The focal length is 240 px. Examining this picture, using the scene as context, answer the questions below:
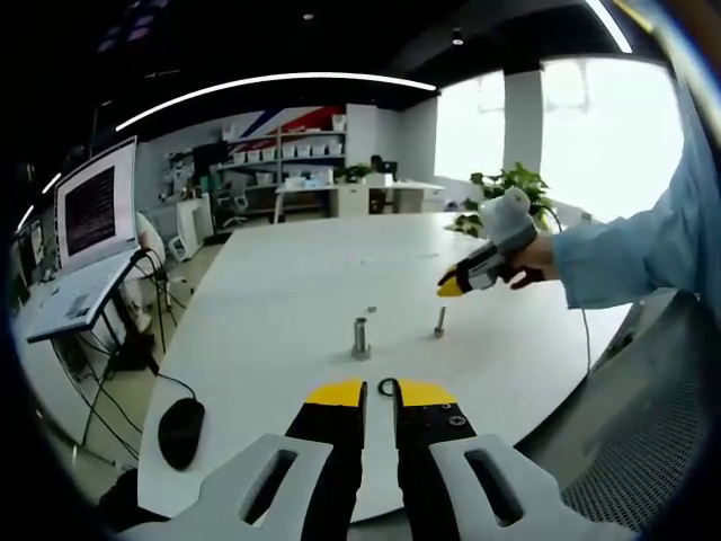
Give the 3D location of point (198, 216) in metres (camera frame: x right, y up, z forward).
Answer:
(-2.801, 0.917, 2.944)

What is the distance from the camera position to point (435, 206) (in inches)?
132.50

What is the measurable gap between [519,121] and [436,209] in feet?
5.95

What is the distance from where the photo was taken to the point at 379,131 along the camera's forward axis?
5038mm

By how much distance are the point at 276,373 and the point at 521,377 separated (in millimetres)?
382

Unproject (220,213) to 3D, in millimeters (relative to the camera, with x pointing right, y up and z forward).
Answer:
(-3039, 1198, 3849)

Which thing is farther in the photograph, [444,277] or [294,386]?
[444,277]

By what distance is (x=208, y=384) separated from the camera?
27.1 cm

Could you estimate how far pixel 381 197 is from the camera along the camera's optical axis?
13.632ft

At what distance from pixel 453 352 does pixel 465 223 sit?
71.5 centimetres

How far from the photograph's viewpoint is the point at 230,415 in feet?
0.77

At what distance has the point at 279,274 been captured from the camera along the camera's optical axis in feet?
2.01

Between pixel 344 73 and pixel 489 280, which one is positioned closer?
pixel 489 280

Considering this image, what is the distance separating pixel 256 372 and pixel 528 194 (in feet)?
3.65

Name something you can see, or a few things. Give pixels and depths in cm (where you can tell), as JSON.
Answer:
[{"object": "laptop stand", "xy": [138, 343]}, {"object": "grey threaded stud", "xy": [361, 336], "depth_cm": 34.5}, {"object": "white table", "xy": [283, 282], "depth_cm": 57.5}, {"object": "light-blue sleeve", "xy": [643, 248]}, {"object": "black mouse", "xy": [180, 431]}]

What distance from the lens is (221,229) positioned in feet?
12.27

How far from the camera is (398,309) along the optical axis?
18.95 inches
